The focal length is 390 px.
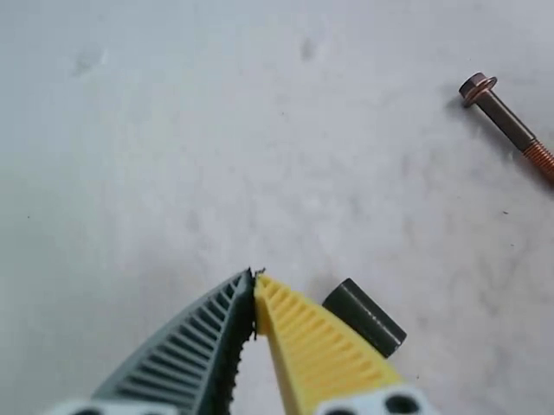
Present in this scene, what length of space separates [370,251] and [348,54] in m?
0.125

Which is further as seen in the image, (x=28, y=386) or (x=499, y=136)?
(x=499, y=136)

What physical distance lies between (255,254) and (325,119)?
0.087 metres

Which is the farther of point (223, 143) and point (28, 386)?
point (223, 143)

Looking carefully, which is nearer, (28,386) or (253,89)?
(28,386)

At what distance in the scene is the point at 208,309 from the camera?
10.4 cm

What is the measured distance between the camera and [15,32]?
10.32 inches

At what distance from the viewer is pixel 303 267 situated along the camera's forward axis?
186 millimetres

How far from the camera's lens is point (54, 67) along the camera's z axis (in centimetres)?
24.5

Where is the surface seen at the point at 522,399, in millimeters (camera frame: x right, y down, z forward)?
(102, 79, 162)

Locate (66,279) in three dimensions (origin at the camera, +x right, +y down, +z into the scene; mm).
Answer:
(-102, 34, 189)

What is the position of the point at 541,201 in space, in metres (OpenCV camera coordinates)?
(0.131, -0.004, 0.195)

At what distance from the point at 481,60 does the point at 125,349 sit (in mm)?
248

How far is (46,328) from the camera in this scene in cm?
18.0

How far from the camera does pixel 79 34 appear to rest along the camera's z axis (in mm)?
256

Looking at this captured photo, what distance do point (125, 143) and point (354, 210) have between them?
131 millimetres

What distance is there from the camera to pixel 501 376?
0.166 m

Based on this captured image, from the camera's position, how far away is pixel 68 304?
18.4 centimetres

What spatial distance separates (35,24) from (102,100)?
92 mm

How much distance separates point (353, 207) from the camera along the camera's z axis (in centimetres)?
19.8

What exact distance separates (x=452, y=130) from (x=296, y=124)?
0.278 feet
